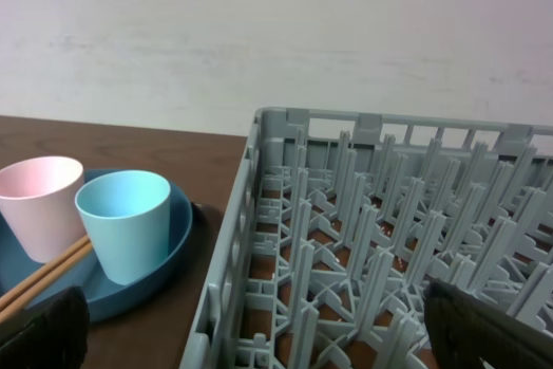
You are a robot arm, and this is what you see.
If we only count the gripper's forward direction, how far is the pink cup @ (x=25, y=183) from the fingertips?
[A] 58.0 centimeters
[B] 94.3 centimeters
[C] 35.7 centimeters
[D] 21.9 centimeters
D
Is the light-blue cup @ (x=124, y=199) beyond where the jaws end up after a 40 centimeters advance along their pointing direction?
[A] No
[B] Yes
A
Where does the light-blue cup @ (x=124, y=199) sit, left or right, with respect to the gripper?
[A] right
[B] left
B
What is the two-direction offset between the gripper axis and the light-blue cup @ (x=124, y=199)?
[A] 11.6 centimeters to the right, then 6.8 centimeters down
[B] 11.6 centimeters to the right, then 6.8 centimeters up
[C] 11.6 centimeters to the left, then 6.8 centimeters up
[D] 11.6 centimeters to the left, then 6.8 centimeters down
D
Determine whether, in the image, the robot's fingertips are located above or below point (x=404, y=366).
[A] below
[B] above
B
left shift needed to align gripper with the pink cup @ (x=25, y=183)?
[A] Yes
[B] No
A
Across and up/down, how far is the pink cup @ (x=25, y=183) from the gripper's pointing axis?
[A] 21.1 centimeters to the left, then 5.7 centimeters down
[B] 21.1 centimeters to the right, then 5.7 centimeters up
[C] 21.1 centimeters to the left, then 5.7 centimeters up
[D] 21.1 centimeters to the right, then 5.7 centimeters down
A
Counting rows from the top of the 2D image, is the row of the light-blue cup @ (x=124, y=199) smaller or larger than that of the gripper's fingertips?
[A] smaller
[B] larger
A
